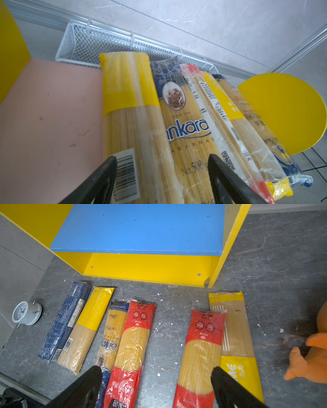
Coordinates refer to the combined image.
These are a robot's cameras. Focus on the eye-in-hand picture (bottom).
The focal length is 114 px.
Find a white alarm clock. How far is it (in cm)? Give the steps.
Pixel: (27, 313)
Opposite edges: (25, 323), (29, 302)
Apparent size = sqrt((29 - 25)^2 + (323 - 302)^2) = 21 px
Real size: about 8.1 cm
Depth = focal length * real size / apparent size = 114 * 8.1 / 21 = 44.0 cm
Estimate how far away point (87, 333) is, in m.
0.362
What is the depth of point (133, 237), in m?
0.291
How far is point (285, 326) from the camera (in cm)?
28.3
